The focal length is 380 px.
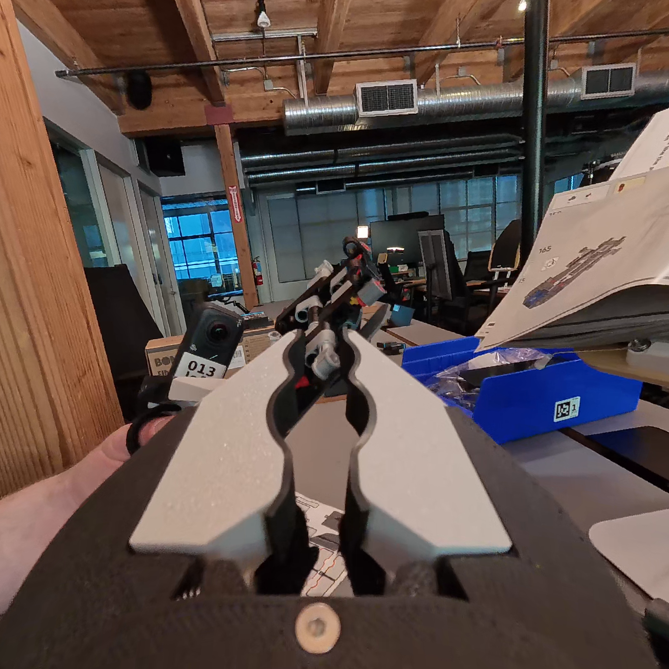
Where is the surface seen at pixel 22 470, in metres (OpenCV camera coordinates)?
(-0.504, 0.223, 0.566)

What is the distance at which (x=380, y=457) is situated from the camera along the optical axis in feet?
0.257

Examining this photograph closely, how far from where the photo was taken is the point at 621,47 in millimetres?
5124

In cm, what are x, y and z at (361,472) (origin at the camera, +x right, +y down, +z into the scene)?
(0.5, 2.9, 7.4)

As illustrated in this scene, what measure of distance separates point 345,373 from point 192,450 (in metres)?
0.064

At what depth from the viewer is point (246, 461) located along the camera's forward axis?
7.6 centimetres

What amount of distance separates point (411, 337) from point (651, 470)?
2.709 ft

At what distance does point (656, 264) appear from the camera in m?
0.237

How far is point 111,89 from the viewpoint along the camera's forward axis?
442.7 cm

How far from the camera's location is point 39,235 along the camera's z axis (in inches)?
22.94

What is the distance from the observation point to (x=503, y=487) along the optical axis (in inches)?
2.84

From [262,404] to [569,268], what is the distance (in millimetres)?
370

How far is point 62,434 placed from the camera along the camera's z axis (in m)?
0.568

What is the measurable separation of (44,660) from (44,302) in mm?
666

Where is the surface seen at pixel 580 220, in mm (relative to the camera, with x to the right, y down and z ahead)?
(249, -112, 404)

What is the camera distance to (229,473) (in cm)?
7.3

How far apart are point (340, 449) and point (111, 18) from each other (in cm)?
477.8
